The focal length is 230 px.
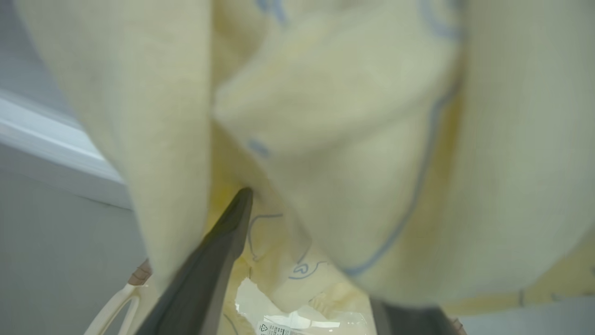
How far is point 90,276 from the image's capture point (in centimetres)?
27.9

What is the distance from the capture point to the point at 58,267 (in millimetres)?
277

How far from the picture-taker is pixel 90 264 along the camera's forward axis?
28.4 cm

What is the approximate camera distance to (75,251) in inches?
11.27

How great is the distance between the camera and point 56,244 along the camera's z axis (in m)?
0.284

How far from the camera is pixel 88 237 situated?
0.294 m

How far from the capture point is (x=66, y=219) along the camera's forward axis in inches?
11.64
